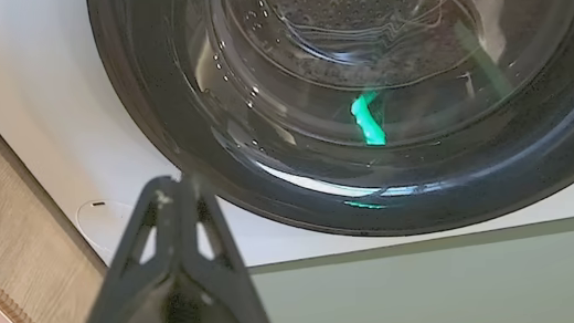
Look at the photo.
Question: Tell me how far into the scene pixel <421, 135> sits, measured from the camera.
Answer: roughly 55.2 cm

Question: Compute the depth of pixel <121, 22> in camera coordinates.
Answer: roughly 44.7 cm

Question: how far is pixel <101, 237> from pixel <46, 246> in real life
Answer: roughly 7.1 cm

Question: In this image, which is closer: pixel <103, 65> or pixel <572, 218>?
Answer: pixel <103, 65>

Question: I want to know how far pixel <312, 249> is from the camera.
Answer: roughly 68.9 cm

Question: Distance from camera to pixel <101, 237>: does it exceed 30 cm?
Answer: yes

